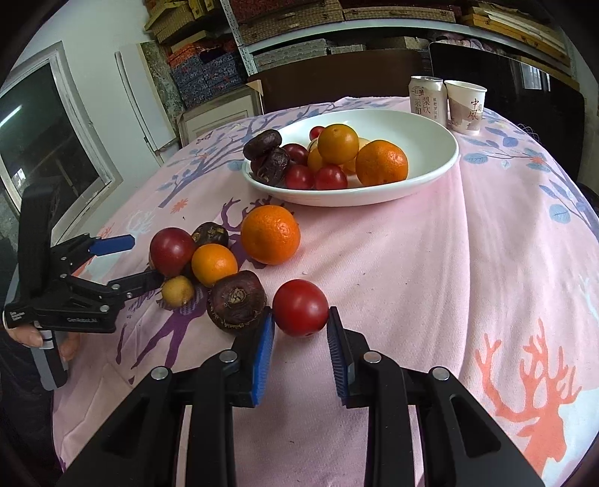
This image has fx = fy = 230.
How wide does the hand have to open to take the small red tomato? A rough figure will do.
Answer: around 1 inch
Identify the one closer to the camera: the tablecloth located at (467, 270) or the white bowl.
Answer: the tablecloth
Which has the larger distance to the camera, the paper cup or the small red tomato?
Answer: the paper cup
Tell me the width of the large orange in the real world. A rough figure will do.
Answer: around 2 inches
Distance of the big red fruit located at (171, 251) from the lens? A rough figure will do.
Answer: around 6 inches
